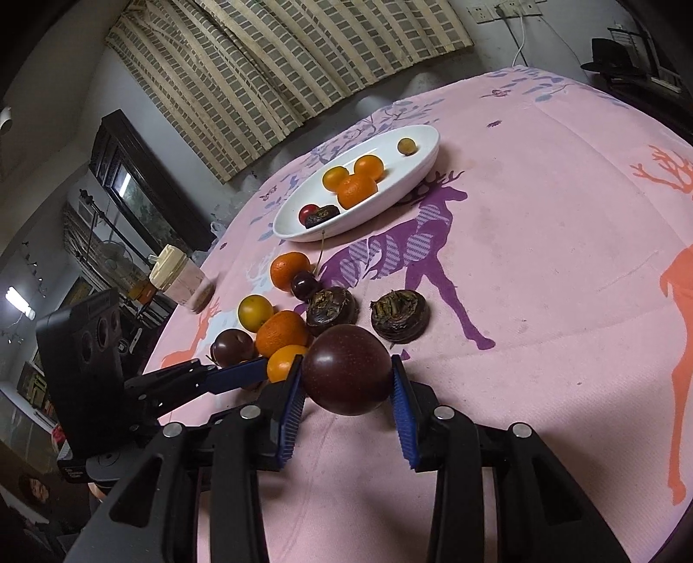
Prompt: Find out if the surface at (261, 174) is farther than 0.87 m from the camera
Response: yes

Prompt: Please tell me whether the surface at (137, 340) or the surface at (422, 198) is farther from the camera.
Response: the surface at (137, 340)

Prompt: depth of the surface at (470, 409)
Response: roughly 0.109 m

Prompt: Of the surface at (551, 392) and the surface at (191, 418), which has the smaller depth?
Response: the surface at (551, 392)

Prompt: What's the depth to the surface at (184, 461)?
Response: roughly 0.054 m

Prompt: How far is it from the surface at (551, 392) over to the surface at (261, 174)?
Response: roughly 1.522 m

